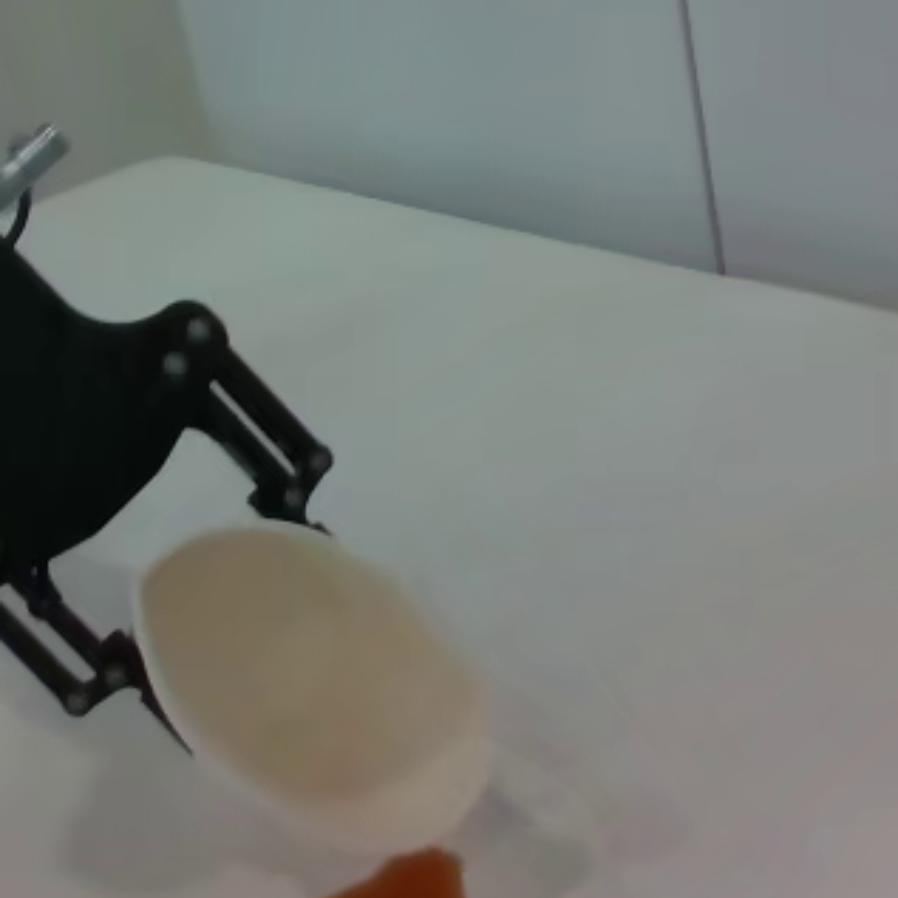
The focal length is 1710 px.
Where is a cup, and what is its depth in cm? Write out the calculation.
Position in the image: (315, 678)
Endpoints: (153, 564), (474, 802)
Size in the image = √((474 - 153)² + (802 - 564)²) = 400 px
True size ≈ 8.3 cm
Depth = focal length · true size / size in the image = 1710 · 8.3 / 400 = 35.5 cm
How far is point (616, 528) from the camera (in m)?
0.524
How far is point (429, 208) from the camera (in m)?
0.840
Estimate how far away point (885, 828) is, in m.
0.386
